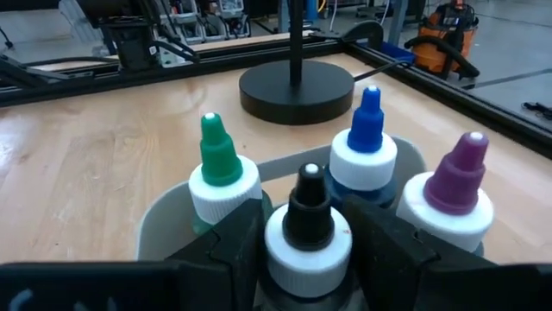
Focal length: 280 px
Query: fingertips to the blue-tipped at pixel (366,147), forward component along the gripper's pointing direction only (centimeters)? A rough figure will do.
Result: 1
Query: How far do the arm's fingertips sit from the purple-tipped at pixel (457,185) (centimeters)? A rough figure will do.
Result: 5
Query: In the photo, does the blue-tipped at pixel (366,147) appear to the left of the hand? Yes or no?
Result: no
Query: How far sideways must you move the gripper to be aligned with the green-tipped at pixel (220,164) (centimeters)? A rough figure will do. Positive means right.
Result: -3
